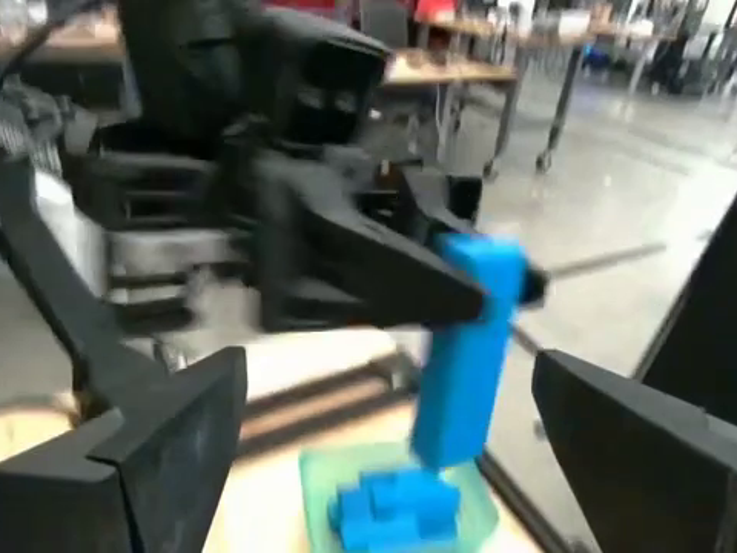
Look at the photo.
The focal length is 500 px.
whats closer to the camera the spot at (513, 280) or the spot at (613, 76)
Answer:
The spot at (513, 280)
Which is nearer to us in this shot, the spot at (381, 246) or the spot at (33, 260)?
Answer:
The spot at (381, 246)
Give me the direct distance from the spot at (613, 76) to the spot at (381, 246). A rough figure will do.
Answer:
7.7 meters
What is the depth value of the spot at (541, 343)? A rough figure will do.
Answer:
2.2 meters
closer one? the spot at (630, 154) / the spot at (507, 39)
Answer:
The spot at (507, 39)
